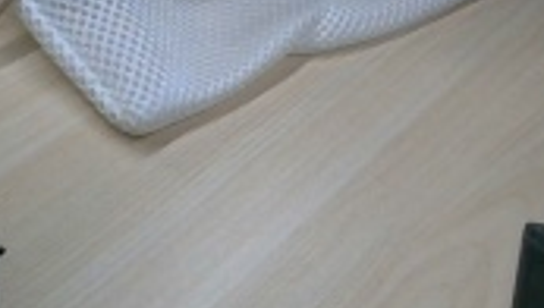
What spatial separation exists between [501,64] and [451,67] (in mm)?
23

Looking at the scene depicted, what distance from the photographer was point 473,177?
252 millimetres

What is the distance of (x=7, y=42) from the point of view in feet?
0.83

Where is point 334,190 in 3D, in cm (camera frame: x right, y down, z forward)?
(2.1, 1.3, 23.6)

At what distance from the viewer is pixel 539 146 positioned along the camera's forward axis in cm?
26.9

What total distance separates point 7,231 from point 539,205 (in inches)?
7.12

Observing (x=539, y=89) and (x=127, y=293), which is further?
(x=539, y=89)

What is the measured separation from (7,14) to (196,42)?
2.96 inches

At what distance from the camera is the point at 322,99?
0.866ft

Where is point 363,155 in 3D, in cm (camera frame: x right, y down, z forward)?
(3.2, 0.1, 24.9)

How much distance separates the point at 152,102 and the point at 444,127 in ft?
0.36

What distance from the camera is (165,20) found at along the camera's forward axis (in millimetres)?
264

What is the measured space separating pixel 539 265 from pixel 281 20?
0.20 m

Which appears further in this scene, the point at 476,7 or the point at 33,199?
the point at 476,7

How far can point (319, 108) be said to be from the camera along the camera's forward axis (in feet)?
0.85

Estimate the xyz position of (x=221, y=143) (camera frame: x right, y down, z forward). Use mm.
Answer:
(-18, -4, 240)

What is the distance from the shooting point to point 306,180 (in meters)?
0.24

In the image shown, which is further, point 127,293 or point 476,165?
point 476,165

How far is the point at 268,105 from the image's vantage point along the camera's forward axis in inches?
10.10

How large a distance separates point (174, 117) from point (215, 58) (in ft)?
0.11

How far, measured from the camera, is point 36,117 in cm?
23.2
